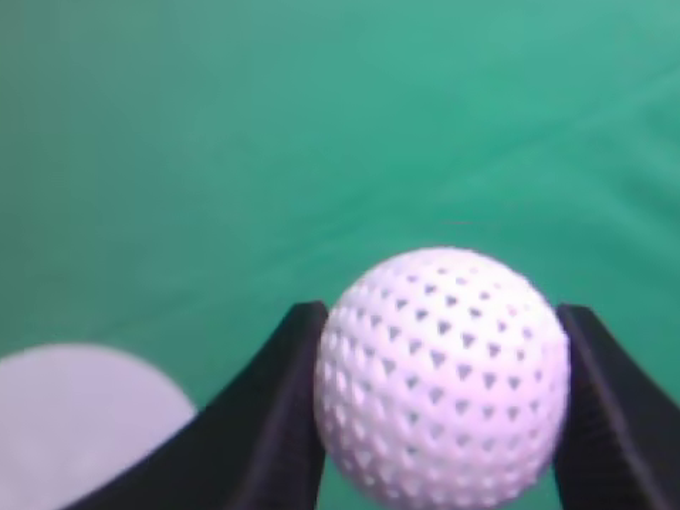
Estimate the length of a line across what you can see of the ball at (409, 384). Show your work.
True size: about 3.5 cm
Opposite edges: (315, 384), (568, 384)
Apparent size = 568 - 315 = 253 px
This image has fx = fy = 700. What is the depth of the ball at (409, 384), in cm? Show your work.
Depth = focal length * true size / apparent size = 700 * 3.5 / 253 = 9.7 cm
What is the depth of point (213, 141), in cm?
30.2
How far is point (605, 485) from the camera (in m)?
0.08
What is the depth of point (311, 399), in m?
0.10
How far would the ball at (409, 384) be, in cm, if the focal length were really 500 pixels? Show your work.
Depth = focal length * true size / apparent size = 500 * 3.5 / 253 = 6.9 cm
